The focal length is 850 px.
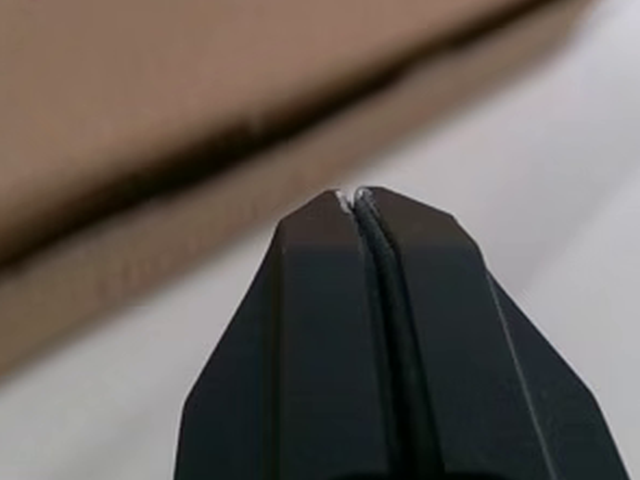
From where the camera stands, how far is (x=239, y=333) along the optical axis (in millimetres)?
73

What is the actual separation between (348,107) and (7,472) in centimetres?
9.0

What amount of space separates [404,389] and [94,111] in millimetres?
73

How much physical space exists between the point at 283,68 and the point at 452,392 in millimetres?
87

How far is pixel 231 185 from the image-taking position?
0.149m

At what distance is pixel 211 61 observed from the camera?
0.135 meters

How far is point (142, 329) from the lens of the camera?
168 millimetres

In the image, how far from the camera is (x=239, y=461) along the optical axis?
0.207 ft

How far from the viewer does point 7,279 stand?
122 mm

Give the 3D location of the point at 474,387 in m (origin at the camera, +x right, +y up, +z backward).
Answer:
(0.011, -0.011, -0.066)

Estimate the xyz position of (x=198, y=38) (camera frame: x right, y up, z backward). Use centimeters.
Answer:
(-2.0, 3.3, -13.6)

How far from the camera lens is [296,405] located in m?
0.064

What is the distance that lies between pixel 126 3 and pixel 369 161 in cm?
8.6

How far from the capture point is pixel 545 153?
0.225 m

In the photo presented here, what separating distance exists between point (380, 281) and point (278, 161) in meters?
0.084

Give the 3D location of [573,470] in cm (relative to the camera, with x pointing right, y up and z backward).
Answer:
(1.8, -1.6, -6.4)

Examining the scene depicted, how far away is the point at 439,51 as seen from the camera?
0.568 feet
